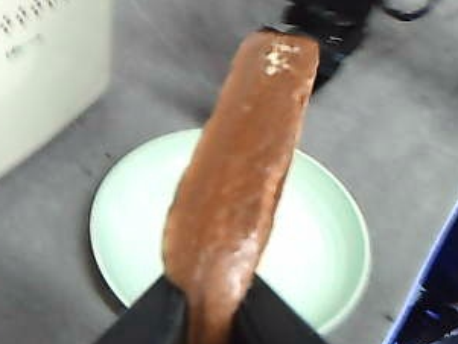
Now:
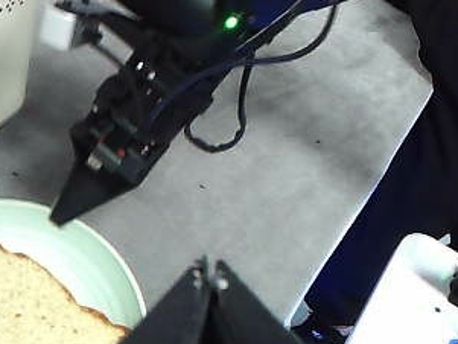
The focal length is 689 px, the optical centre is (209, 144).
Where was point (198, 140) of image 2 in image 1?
hidden
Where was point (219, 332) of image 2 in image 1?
on the gripper
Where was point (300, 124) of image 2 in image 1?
[402, 81]
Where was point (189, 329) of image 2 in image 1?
on the gripper
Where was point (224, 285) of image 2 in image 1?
on the gripper
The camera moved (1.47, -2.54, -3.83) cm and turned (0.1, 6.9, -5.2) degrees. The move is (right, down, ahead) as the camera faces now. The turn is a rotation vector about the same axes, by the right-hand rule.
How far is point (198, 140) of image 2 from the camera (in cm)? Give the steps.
Same point in image 1: hidden, so can't triangulate
Depth ≈ 66.6 cm
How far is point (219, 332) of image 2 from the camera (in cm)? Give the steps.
Same point in image 1: it moves with the camera, so can't triangulate
Depth ≈ 10.3 cm
